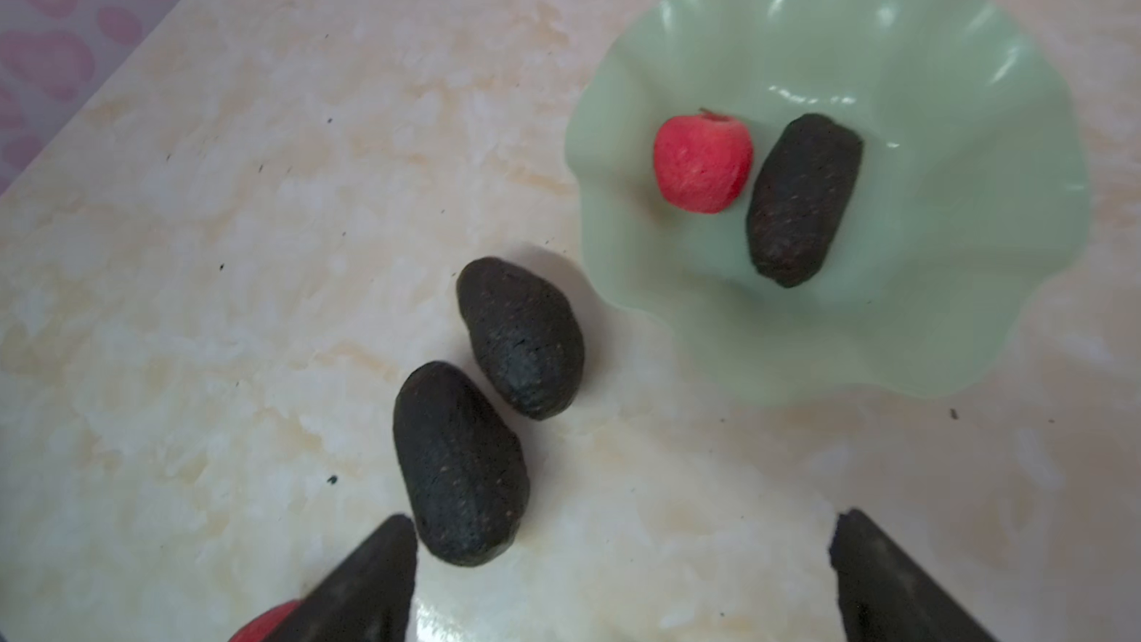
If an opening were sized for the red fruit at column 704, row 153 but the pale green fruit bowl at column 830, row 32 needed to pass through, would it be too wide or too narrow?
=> Too narrow
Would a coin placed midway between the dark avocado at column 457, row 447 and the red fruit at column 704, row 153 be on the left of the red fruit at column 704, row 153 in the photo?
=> Yes
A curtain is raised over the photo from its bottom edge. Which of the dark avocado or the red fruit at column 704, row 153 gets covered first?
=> The dark avocado
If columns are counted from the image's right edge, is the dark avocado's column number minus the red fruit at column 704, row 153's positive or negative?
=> Positive
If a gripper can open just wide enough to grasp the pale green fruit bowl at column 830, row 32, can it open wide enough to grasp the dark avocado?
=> Yes
